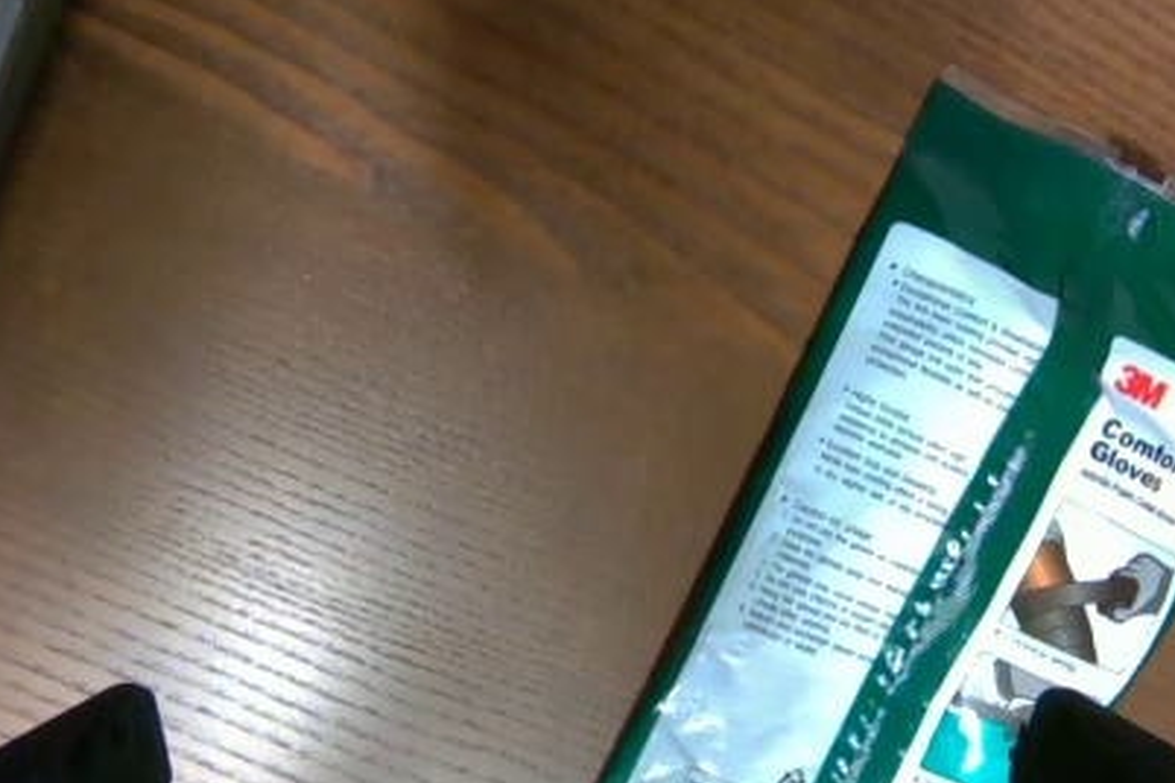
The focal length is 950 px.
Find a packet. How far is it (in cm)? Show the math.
Pixel: (1065, 349)
Opposite edges: (739, 493), (1124, 685)
Size in the image = √((1124 - 739)² + (685 - 493)²) = 430 px
Physical size ≈ 12.6 cm
Depth = focal length · physical size / size in the image = 950 · 12.6 / 430 = 27.8 cm
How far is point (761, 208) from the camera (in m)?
0.26
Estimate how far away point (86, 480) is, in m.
0.25
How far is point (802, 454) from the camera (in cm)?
25.5
